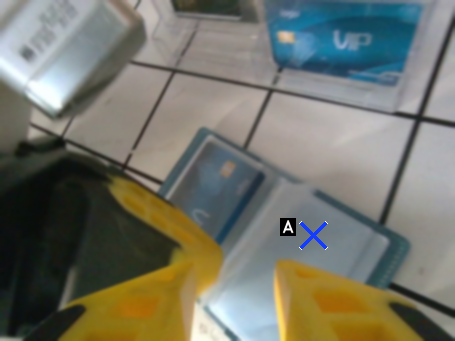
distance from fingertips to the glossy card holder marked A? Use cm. 8.5
